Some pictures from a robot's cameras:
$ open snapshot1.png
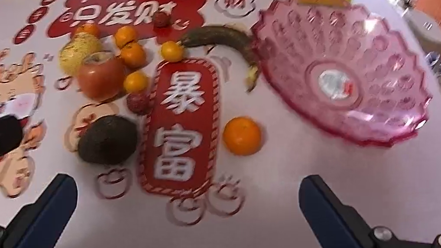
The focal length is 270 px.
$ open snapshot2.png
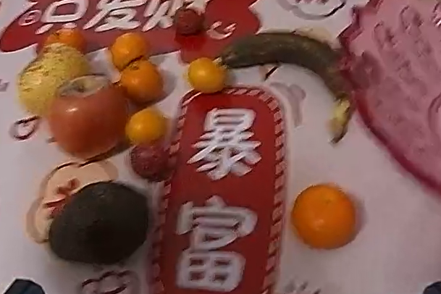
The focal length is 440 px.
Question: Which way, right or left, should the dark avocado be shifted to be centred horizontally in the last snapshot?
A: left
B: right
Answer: B

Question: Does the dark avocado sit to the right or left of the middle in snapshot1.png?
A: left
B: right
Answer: A

